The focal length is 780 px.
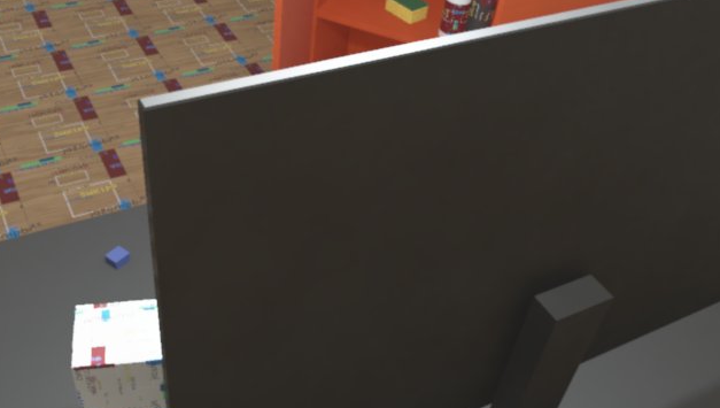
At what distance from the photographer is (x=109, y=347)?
0.63m

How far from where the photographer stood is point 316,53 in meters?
1.93

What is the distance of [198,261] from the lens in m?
0.37

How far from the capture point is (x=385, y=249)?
0.44 metres

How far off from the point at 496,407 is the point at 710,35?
0.34 meters

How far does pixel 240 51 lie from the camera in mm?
2893

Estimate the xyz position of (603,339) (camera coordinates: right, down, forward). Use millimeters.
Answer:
(216, 120, 698)

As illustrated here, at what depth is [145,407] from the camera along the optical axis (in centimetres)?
66.3

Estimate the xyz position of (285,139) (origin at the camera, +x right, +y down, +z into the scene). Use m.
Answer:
(-0.033, -0.029, 0.348)

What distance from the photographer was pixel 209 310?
0.40 meters

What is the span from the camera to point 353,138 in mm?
370
